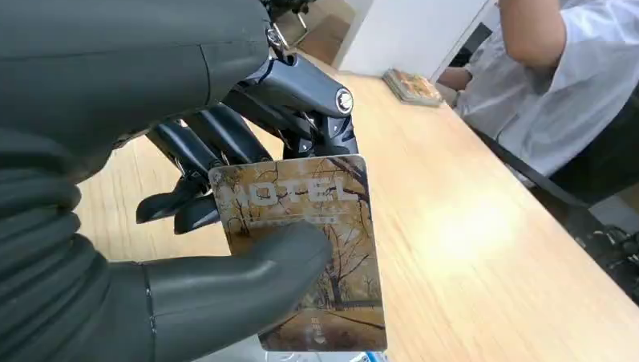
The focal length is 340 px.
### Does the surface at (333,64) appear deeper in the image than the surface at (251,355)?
yes

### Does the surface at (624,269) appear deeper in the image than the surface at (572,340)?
yes

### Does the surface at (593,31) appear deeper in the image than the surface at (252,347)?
yes

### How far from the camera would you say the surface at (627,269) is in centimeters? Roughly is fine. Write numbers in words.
one hundred fifty-six centimetres

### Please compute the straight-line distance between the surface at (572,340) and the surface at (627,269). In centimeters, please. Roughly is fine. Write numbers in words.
one hundred seventy-nine centimetres

